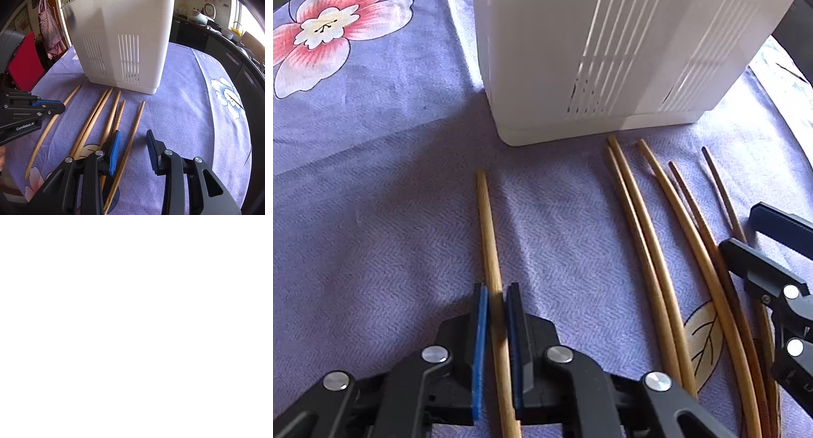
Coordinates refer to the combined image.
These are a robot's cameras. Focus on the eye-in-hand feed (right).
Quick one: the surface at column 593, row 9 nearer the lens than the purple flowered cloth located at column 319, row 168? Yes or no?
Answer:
Yes.
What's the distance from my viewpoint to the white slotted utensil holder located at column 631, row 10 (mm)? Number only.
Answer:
84
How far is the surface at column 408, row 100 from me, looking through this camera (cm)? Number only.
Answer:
15.8
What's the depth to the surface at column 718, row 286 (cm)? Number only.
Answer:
13.8
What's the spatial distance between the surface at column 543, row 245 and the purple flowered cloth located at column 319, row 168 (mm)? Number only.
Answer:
124
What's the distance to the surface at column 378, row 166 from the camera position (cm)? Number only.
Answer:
14.0
